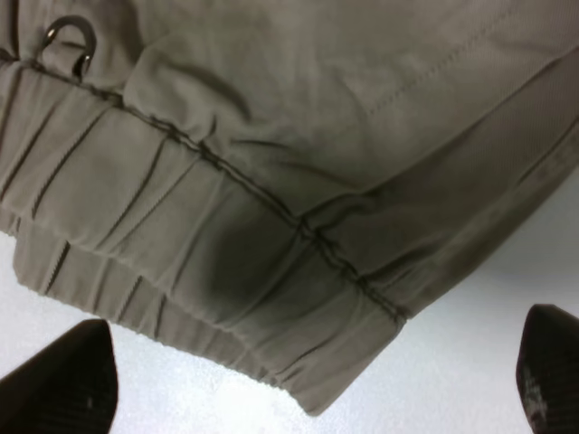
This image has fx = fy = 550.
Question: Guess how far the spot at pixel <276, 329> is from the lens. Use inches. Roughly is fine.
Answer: Approximately 6 in.

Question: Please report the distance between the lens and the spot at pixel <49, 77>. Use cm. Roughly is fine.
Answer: It's 17 cm away.

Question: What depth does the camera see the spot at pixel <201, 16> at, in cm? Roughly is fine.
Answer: Approximately 17 cm.

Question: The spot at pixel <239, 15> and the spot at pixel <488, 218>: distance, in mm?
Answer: It's about 95 mm.

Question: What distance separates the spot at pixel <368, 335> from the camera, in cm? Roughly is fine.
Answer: Maybe 16 cm.

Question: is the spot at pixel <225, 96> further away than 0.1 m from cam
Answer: Yep

